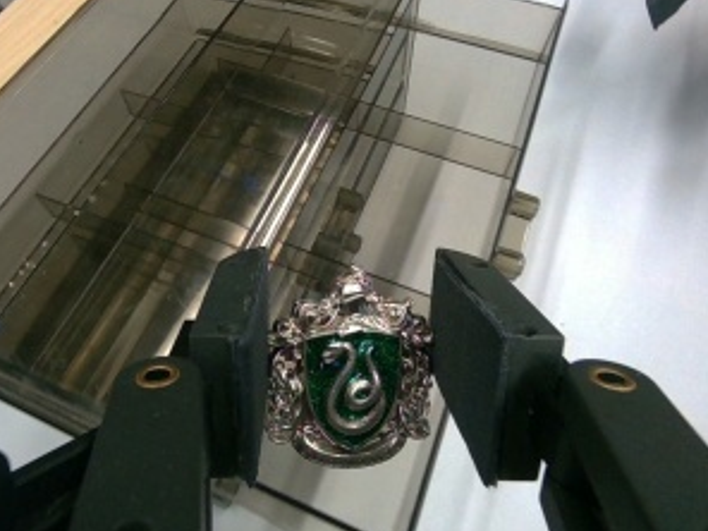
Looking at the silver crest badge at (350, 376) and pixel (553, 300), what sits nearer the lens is the silver crest badge at (350, 376).
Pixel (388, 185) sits 12 in from the camera.
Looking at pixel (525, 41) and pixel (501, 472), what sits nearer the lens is pixel (501, 472).
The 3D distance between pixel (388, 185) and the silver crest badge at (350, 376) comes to 9 in.
